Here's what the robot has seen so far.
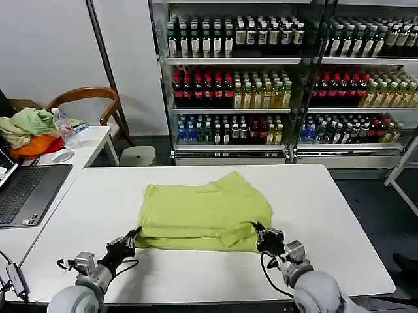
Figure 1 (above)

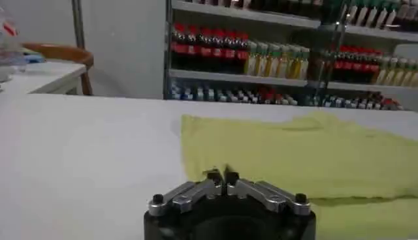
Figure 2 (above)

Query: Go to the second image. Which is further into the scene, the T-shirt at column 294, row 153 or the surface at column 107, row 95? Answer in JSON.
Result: {"answer": "surface at column 107, row 95"}
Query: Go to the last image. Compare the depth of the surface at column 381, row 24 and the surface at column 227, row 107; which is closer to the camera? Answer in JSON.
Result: {"answer": "surface at column 227, row 107"}
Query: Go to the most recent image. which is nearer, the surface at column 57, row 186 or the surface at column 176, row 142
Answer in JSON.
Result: {"answer": "surface at column 57, row 186"}
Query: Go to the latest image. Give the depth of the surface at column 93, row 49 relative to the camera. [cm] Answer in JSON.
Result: {"answer_cm": 164.0}
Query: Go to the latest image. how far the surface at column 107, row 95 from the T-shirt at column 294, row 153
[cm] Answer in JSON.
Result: {"answer_cm": 175.9}
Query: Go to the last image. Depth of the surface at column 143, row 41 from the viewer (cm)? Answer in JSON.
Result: {"answer_cm": 166.4}
